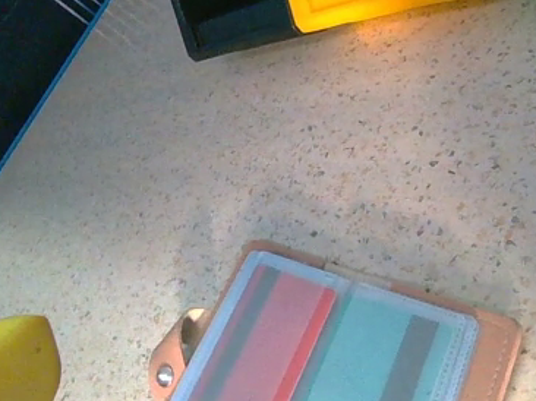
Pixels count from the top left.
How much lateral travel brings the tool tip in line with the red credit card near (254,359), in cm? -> 3.6 left
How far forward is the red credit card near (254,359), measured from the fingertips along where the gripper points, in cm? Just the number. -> 11.3
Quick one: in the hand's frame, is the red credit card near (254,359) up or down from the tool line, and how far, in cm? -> 12.9 down
